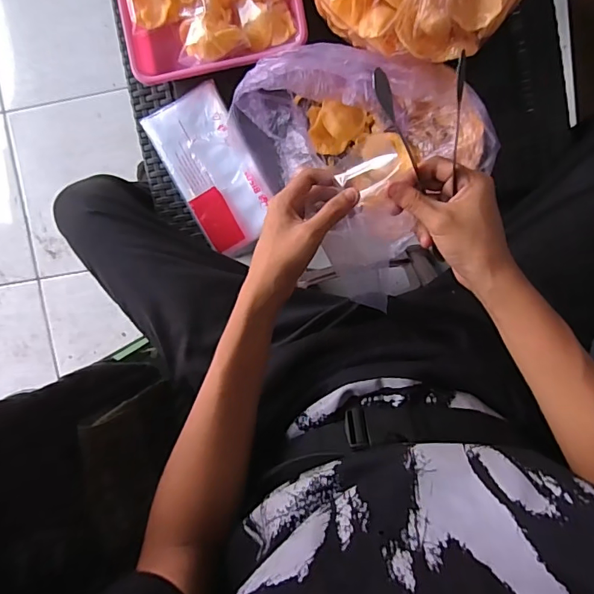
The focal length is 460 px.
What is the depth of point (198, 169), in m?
0.59
